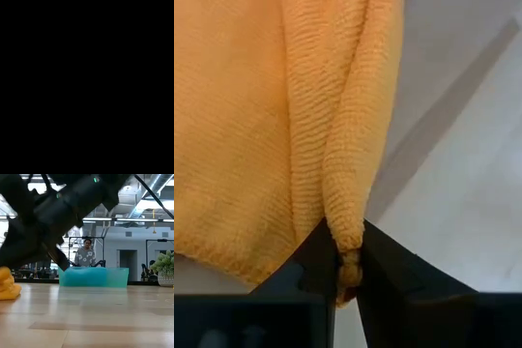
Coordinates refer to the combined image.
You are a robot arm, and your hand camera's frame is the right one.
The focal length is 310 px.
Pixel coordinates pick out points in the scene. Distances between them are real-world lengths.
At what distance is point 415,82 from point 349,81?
0.193ft

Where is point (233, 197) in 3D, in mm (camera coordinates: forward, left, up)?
(102, 39, -8)

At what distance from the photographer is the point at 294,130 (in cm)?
10.9

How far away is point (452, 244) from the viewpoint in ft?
0.497

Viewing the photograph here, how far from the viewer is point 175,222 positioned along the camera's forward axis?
0.303 feet

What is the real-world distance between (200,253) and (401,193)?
87 millimetres

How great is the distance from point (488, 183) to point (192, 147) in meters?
0.143

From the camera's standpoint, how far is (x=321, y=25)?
11.5 centimetres

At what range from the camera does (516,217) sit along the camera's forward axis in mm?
174

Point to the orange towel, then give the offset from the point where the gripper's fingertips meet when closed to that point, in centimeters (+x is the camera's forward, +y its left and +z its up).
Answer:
(175, 126), offset (-1.2, 5.4, 3.6)

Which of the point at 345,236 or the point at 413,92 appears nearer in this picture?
the point at 345,236

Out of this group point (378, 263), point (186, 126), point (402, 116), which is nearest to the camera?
point (378, 263)

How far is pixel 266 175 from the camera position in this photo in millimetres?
109

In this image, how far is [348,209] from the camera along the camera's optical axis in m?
0.090

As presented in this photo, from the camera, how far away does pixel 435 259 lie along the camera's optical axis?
14.5 cm

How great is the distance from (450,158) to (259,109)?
0.315 feet

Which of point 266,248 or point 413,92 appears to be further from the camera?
point 413,92

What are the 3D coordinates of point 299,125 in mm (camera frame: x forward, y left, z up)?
(109, 17, 17)
